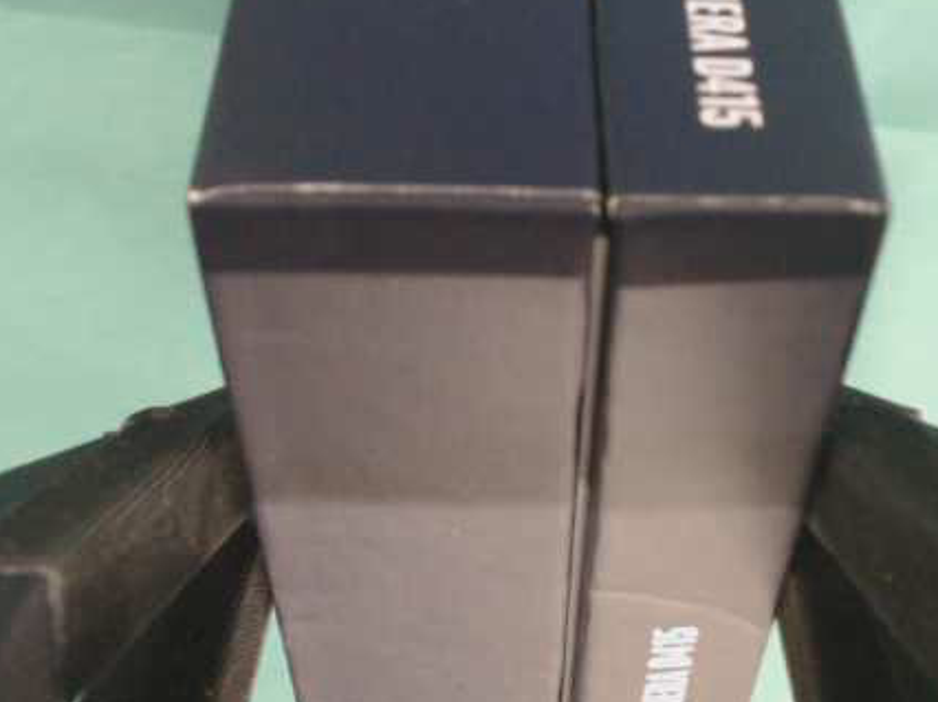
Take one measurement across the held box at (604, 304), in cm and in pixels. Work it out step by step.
Physical span ≈ 4.8 cm
Endpoints: (210, 304), (862, 304)
Apparent span = 862 − 210 = 652 px
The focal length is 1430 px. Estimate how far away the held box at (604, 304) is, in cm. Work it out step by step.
Distance = focal length × physical span ÷ apparent span = 1430 × 4.8 ÷ 652 = 10.5 cm
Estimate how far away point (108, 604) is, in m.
0.11
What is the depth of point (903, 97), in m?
0.24
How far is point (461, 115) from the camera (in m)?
0.10
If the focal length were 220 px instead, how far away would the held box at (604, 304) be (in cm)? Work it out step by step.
Distance = focal length × physical span ÷ apparent span = 220 × 4.8 ÷ 652 = 1.6 cm
